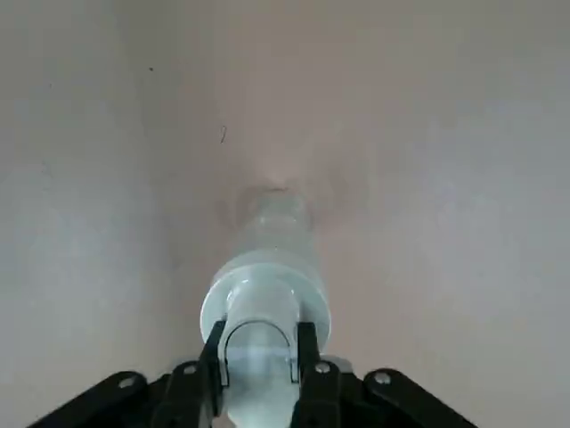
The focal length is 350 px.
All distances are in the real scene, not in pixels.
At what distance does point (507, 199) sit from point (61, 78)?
0.488m

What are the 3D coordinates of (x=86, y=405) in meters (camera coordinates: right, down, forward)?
(-0.054, 0.052, 0.093)

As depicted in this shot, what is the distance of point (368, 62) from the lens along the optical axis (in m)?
0.343

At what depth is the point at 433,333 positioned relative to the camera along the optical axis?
408 millimetres

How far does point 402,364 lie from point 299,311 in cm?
32.2

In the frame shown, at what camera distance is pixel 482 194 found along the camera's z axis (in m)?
0.370

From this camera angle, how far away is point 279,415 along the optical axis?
127mm

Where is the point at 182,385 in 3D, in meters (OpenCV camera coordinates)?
(-0.031, 0.050, 0.101)

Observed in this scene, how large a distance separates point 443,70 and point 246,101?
0.201 metres

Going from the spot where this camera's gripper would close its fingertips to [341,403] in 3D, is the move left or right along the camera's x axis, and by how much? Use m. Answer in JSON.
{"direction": "right", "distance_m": 0.024}

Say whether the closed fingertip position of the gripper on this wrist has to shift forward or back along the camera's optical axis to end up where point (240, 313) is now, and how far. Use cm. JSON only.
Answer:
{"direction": "back", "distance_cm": 2.3}

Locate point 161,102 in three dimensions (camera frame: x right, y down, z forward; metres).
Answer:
(-0.129, -0.117, 0.355)

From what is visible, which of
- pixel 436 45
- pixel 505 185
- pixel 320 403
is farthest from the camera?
pixel 505 185

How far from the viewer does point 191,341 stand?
41.6 centimetres

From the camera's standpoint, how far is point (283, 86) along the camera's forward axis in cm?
35.0

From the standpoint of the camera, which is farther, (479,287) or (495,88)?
(479,287)

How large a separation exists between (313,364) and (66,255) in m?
0.386

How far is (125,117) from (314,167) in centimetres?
20.6

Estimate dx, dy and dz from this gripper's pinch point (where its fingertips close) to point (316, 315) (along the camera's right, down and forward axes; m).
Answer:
(0.023, -0.008, 0.004)

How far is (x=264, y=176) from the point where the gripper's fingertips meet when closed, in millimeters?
236

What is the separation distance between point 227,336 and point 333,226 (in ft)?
0.877

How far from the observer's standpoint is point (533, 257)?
1.262 ft

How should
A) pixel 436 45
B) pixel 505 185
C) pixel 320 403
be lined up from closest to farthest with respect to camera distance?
pixel 320 403
pixel 436 45
pixel 505 185

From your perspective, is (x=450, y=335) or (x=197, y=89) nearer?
(x=197, y=89)

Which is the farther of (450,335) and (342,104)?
(450,335)

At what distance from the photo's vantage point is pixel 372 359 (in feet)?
1.367

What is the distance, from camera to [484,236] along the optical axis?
1.249 feet
